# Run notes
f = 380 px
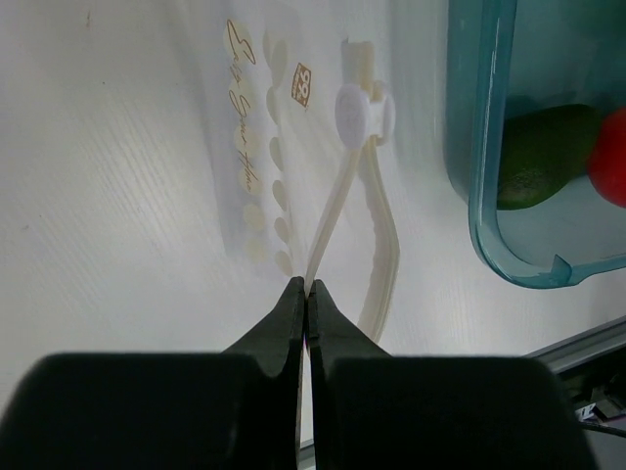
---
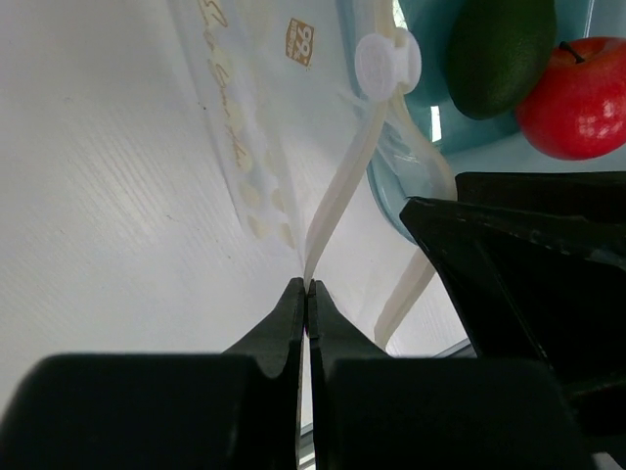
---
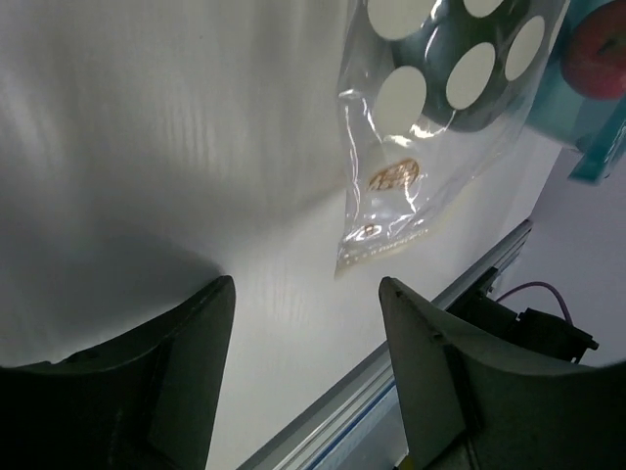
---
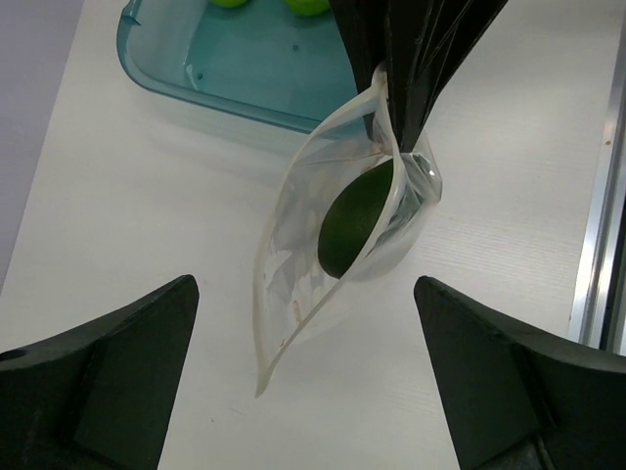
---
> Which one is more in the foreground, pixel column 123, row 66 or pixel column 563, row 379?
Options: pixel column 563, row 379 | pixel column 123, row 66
pixel column 563, row 379
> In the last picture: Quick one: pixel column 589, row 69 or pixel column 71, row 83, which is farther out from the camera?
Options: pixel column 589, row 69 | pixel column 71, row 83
pixel column 71, row 83
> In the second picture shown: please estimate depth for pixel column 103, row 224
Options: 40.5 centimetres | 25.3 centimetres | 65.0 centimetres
25.3 centimetres
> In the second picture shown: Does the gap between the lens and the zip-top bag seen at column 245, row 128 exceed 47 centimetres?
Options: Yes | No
No
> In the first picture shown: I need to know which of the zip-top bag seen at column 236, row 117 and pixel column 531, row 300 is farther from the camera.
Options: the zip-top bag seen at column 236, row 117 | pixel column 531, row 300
pixel column 531, row 300
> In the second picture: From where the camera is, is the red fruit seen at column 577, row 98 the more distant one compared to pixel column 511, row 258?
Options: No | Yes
Yes
